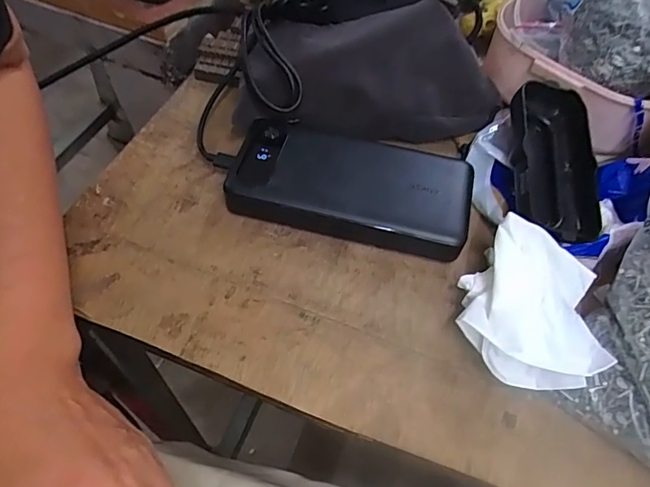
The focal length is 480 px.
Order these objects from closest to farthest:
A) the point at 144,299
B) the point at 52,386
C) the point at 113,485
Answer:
the point at 113,485
the point at 52,386
the point at 144,299

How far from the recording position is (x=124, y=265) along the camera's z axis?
0.297 m

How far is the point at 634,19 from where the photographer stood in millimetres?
322

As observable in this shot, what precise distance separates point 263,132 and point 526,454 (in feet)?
0.818

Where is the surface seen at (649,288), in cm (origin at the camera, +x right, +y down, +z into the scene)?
(16.9, 2.4, 25.3)

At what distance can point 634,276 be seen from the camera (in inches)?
10.32

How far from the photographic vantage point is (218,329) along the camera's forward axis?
27.7 cm

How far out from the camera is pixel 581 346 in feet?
0.826

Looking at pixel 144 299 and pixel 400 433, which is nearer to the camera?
pixel 400 433

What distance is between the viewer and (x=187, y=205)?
0.324 meters

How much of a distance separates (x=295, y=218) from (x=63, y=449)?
0.173m

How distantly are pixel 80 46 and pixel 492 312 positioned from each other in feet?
1.768

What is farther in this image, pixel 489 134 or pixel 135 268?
pixel 489 134

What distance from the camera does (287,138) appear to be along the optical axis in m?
0.338

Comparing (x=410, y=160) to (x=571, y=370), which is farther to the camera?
(x=410, y=160)

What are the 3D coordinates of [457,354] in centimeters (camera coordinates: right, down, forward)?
(7.6, 6.4, 27.7)

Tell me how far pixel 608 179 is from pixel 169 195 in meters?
0.291

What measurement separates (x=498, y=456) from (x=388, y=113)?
0.754 ft

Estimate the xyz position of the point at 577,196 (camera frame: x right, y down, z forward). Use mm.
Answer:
(169, -31, 324)

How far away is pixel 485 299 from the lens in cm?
26.9

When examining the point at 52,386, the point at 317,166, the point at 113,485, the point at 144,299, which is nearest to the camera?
the point at 113,485

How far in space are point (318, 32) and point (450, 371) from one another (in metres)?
0.254

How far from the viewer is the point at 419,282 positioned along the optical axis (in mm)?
302
